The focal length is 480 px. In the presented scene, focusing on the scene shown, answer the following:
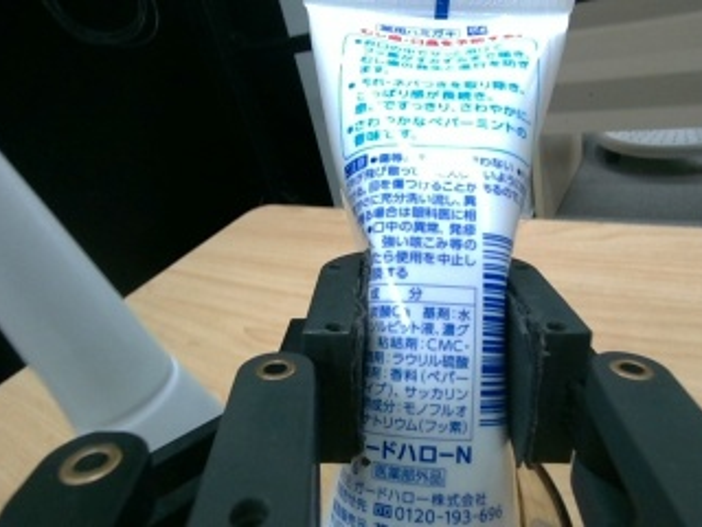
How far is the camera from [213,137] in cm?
143.1

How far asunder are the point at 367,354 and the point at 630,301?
244mm

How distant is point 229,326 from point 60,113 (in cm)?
105.7

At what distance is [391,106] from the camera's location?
9.1 centimetres

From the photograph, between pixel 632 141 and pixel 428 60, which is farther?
pixel 632 141

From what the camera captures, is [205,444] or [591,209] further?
[591,209]

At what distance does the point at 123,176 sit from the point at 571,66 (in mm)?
1176

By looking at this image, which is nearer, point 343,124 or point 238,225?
point 343,124

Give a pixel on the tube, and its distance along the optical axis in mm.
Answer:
[435,288], 85 mm

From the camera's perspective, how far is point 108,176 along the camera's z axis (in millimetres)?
1261

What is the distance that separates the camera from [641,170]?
1.580 m

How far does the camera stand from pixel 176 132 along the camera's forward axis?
1.351m

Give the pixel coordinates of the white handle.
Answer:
(53,319)

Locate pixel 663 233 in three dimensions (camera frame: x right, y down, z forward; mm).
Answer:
(218, -21, 316)

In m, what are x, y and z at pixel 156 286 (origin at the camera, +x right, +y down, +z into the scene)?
(-0.176, 0.021, 0.448)

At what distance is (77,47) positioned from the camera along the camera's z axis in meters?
1.143

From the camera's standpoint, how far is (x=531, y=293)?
0.087 m

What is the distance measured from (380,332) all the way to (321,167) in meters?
1.343

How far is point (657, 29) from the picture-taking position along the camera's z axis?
0.996 m
